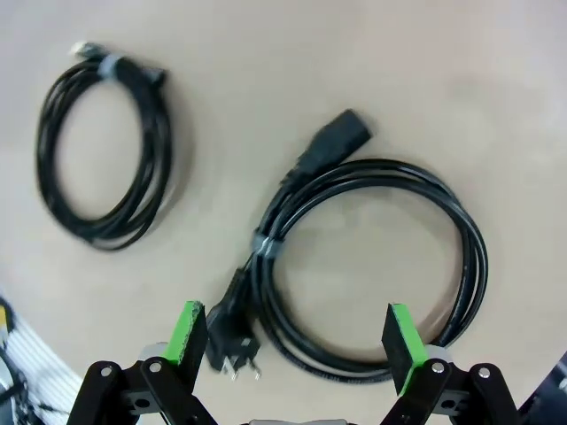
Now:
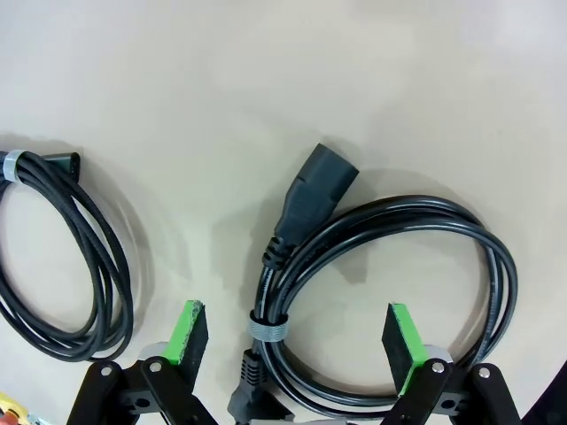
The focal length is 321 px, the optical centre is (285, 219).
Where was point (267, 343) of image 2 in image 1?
[259, 258]
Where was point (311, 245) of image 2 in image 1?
[321, 178]
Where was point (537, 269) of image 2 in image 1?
[510, 275]
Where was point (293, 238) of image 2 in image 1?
[309, 168]
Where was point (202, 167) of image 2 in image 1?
[256, 106]
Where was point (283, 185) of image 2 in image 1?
[312, 134]
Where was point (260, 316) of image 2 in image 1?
[261, 229]
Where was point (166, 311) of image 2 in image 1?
[186, 215]
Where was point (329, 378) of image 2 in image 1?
[303, 321]
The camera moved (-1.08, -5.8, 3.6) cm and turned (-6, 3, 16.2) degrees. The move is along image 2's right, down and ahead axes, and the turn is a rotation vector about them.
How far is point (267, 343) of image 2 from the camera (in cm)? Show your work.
Same point in image 1: (259, 258)
Lens distortion: too large to triangulate
Estimated depth ≈ 16.4 cm
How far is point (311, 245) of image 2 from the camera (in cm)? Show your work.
Same point in image 1: (321, 178)
Lens distortion: small
Without the rotation = (321, 178) rotated by (6, -3, -16.2) degrees = (287, 138)
Shift in y = 138 - 245 = -107 px
Pixels from centre = 138 - 219 = -81 px
Depth = (focal length · move down - pixels from centre · move ahead) / shift = (321 · (-5.8) - (-81) · 3.6) / (-107) = (-1861.8 - (-291.6)) / (-107) = -1570.2 / (-107) = 14.7 cm
